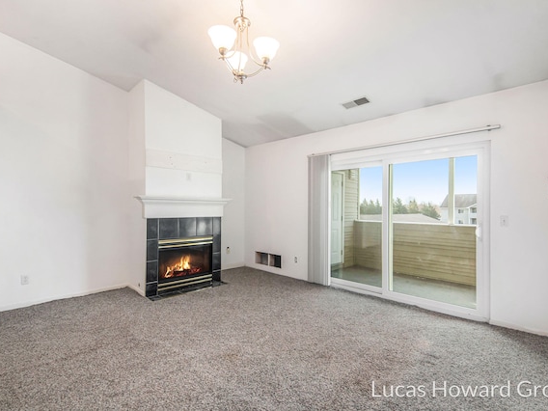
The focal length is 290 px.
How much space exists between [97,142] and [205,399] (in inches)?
156

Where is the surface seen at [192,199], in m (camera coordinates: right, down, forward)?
(-1.25, -0.10, 4.55)

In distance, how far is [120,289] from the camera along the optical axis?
4.52 meters

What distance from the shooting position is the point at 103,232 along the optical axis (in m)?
4.48

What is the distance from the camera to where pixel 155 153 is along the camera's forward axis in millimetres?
4244

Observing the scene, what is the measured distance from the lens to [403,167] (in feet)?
12.8

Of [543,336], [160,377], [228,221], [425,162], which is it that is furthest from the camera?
[228,221]

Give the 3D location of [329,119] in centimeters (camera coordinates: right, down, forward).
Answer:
(82, -127, 428)

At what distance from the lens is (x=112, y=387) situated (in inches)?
83.5

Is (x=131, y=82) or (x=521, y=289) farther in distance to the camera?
(x=131, y=82)

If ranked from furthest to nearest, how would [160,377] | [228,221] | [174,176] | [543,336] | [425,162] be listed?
[228,221]
[174,176]
[425,162]
[543,336]
[160,377]

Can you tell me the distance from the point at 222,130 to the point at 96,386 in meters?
4.33

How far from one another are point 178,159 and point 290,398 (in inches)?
141

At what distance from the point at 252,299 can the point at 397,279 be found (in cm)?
201

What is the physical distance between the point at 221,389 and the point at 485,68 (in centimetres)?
361

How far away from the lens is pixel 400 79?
3124 millimetres

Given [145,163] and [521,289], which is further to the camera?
[145,163]

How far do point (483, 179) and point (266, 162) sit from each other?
3.54 meters

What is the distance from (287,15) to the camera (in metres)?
2.61

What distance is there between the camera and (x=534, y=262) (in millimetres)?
2832

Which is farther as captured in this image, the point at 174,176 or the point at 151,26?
the point at 174,176

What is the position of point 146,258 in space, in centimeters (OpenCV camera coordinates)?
(-180, 74, 418)

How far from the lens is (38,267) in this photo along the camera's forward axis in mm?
3946
